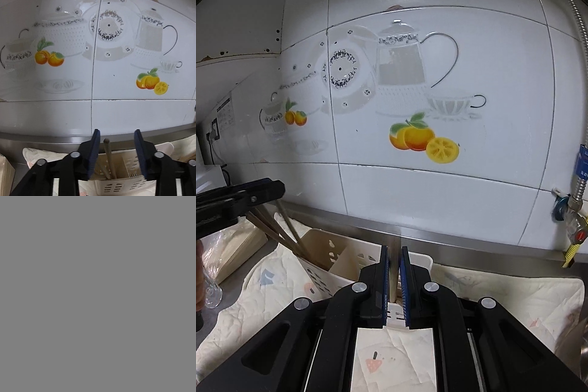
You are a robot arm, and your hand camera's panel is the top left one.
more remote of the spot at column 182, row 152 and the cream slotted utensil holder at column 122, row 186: spot at column 182, row 152
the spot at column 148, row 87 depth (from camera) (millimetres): 263
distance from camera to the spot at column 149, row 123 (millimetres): 314
